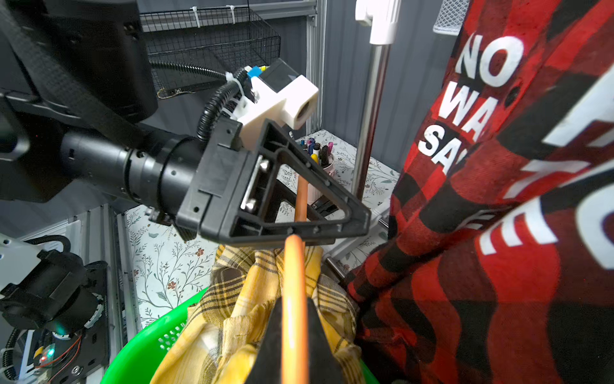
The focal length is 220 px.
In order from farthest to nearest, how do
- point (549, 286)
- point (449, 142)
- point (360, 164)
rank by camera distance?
point (360, 164) → point (449, 142) → point (549, 286)

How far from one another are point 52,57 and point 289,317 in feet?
0.481

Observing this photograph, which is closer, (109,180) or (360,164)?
(109,180)

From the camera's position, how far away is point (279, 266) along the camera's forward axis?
0.908 feet

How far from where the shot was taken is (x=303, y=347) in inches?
2.41

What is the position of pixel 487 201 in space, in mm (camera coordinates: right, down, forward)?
(124, 8, 141)

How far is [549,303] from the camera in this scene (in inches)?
3.84

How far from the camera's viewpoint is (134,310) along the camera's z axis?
401 millimetres

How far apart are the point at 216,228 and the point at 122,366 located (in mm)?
297

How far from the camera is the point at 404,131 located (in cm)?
59.6

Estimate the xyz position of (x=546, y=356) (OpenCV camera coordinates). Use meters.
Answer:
(0.108, 0.067, 0.093)

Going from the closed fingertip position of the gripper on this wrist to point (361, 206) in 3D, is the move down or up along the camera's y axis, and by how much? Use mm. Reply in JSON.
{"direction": "up", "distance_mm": 41}

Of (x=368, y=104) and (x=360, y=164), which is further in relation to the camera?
(x=360, y=164)

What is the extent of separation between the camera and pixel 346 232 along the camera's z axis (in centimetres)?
12.2

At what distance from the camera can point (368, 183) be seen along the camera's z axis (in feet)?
2.055

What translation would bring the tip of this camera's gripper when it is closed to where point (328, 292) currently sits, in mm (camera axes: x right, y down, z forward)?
(42, 83, 201)

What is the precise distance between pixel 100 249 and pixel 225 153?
584mm

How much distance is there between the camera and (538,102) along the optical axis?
0.110m

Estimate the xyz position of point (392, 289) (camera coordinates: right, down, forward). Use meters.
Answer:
(0.101, 0.100, 0.228)

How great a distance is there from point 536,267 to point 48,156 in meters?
0.284

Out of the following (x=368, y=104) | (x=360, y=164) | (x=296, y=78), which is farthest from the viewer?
(x=360, y=164)

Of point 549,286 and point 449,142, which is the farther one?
point 449,142

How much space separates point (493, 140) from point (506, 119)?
19 millimetres

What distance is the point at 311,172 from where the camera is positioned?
0.125 m

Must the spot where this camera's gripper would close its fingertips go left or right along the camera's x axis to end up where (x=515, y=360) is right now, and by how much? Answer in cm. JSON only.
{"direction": "right", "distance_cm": 10.8}

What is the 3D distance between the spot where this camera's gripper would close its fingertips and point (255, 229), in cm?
4.0

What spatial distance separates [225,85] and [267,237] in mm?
107
